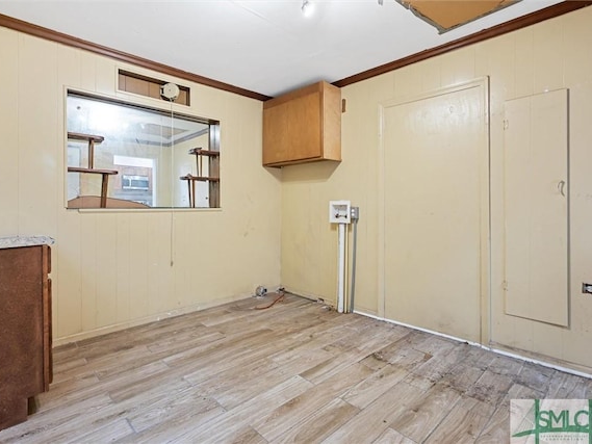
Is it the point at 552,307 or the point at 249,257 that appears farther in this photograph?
the point at 249,257

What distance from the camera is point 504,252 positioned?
7.93 ft

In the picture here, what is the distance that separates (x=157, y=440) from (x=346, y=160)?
2.82 m

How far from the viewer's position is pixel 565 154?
215 cm

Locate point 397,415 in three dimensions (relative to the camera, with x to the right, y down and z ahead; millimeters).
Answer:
(535, 1022, 1686)

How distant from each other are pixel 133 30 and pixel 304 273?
2.90 metres

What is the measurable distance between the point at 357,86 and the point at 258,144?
1.30 metres

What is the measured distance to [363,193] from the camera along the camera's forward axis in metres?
3.27

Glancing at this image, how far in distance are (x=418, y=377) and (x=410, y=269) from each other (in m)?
1.07

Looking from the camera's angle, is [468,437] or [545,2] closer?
[468,437]

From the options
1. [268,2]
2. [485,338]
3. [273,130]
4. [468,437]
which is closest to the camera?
[468,437]

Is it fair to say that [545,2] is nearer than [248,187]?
Yes

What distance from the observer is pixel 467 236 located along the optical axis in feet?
8.48

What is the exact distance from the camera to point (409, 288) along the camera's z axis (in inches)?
116

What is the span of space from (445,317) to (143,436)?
7.74 ft

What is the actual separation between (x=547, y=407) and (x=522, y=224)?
1164 millimetres

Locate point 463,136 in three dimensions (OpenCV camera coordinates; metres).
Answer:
(1.34, -0.68, 2.58)

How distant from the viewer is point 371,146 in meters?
3.16

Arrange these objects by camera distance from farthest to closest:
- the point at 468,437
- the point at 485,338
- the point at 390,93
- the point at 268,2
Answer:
1. the point at 390,93
2. the point at 485,338
3. the point at 268,2
4. the point at 468,437

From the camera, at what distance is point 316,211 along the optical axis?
3.69 meters

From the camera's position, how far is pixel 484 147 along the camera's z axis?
97.6 inches

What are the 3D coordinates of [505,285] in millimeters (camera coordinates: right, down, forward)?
(1557, 474, 2417)

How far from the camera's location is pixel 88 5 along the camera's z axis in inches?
81.0
